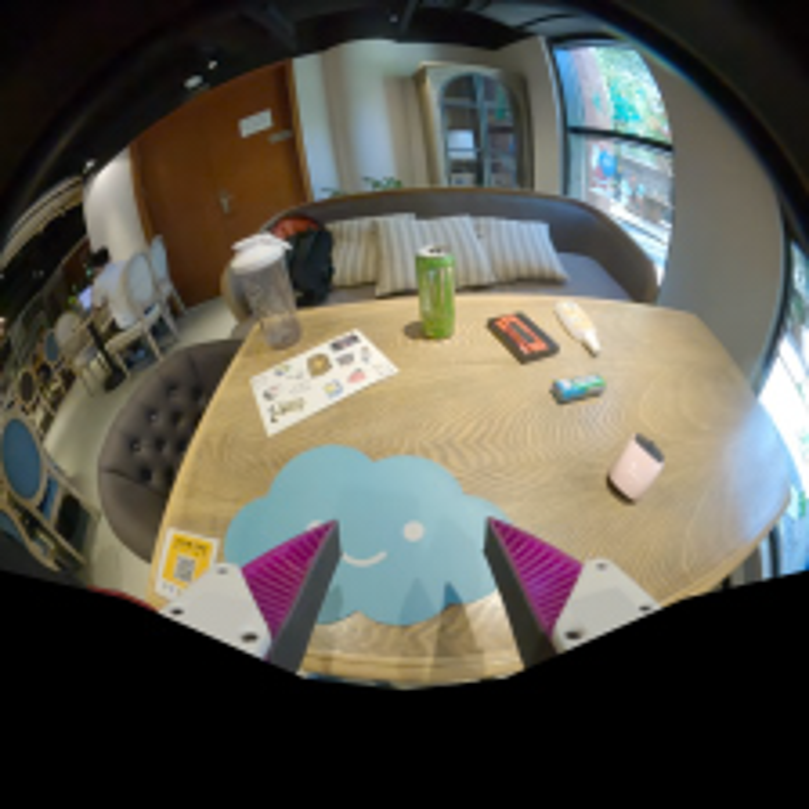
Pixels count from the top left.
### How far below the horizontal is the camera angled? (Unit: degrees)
46 degrees

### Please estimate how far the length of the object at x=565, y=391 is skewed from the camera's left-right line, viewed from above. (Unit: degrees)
3 degrees

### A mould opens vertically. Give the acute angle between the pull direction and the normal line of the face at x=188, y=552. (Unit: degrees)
1 degree

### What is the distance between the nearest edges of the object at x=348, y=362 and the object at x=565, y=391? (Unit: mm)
240 millimeters

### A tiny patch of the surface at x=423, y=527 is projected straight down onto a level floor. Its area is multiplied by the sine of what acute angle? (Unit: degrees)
89 degrees

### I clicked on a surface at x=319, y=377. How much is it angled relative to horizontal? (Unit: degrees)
1 degree

